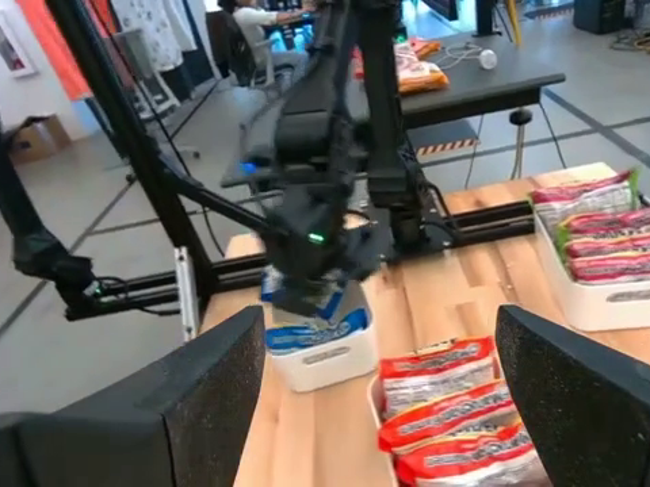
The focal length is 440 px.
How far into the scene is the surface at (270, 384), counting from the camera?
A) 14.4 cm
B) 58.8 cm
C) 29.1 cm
B
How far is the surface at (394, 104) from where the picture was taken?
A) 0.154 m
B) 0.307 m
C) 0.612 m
C
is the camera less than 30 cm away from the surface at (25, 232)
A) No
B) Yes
A
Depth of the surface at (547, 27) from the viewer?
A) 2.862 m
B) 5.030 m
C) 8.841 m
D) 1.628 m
B
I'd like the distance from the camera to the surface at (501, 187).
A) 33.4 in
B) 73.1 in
A
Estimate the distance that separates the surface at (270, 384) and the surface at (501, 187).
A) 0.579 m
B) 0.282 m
A
